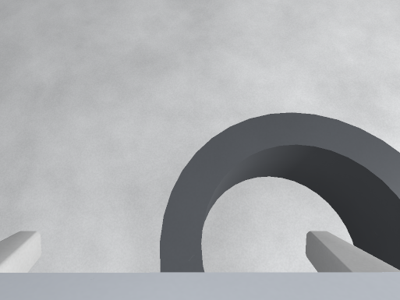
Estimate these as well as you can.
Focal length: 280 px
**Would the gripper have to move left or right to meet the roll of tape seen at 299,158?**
From what I can see, right.

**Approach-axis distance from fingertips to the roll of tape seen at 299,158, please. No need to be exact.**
About 0.03m along the axis.

